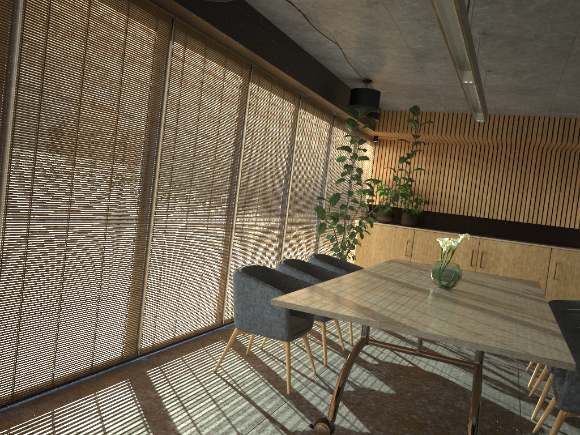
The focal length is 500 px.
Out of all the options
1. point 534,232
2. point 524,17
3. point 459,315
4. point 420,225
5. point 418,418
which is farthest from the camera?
point 420,225

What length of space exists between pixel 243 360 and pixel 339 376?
1.55 metres

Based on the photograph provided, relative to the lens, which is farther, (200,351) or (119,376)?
(200,351)

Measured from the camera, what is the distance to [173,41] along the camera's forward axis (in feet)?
14.6

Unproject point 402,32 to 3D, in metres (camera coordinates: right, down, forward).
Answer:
(1.20, -1.97, 5.34)

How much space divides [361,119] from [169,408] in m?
6.58

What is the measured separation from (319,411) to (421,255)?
21.7 ft

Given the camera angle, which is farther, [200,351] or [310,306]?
[200,351]

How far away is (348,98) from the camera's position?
819 centimetres

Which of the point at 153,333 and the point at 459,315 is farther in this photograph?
the point at 153,333

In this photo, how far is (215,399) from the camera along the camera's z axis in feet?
12.8

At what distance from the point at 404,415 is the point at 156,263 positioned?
8.23 ft

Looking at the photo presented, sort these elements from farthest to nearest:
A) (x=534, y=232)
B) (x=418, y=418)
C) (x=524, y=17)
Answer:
(x=534, y=232), (x=524, y=17), (x=418, y=418)

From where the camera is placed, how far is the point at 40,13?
3.21 metres

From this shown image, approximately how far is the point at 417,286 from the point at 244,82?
2.90m

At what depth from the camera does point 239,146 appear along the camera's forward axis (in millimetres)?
5777

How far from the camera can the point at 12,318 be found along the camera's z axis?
3.31 meters

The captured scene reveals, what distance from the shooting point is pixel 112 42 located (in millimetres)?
3792

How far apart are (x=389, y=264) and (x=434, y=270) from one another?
4.69ft

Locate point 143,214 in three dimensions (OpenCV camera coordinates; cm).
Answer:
(-127, -3, 436)

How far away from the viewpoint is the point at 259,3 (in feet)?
16.4

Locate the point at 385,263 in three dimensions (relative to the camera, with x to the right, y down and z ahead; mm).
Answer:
(1190, 576, 6264)

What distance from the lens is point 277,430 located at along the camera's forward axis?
11.5 feet
